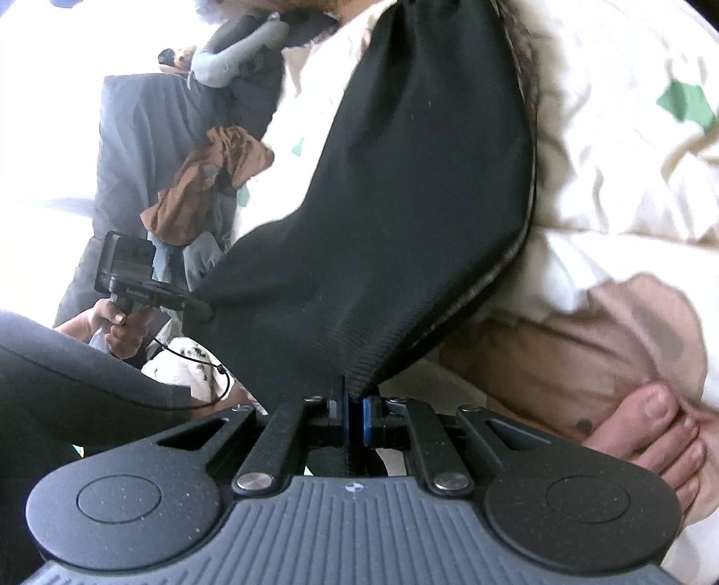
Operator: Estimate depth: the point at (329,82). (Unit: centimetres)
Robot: Approximately 46.8 centimetres
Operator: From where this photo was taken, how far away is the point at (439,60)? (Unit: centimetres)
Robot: Approximately 23.3 centimetres
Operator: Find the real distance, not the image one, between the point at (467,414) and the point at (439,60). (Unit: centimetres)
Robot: Approximately 29.1 centimetres
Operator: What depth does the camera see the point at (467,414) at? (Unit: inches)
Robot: Approximately 3.3 inches
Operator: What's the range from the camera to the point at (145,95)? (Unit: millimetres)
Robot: Approximately 633 millimetres
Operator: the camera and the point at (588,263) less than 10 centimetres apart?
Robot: No
